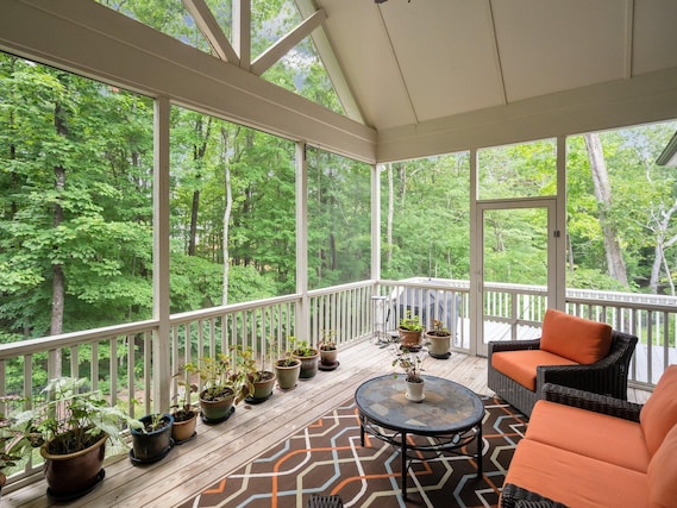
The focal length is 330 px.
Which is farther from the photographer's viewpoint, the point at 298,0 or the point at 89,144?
the point at 298,0

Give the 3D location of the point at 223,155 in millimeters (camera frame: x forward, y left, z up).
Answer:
(3766, 1292, 1107)

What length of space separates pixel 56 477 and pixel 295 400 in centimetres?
183

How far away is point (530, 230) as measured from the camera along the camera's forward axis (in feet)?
13.7

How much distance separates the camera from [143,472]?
2.29 meters

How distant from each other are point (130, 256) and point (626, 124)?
16.8ft

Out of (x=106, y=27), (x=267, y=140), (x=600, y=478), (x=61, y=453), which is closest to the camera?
(x=600, y=478)

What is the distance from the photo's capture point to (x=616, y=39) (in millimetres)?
3444

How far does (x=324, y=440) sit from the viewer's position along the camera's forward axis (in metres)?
2.61

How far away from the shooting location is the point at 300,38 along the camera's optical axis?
13.4ft

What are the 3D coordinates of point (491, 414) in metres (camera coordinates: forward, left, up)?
(3.01, -1.38, -1.45)

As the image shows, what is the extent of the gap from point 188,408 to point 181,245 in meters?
1.44

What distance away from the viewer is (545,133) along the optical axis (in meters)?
4.07

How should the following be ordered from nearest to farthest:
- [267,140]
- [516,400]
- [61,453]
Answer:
1. [61,453]
2. [516,400]
3. [267,140]

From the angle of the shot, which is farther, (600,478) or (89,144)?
(89,144)

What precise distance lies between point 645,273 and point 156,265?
7.44 metres

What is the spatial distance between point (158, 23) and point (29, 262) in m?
2.16

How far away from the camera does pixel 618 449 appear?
5.63 ft

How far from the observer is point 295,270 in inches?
168

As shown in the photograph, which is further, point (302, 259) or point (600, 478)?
point (302, 259)

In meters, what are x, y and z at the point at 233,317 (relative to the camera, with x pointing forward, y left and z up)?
(3.45, 1.07, -0.65)

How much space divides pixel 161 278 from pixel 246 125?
1.81 meters

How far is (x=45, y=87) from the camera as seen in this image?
2307 millimetres
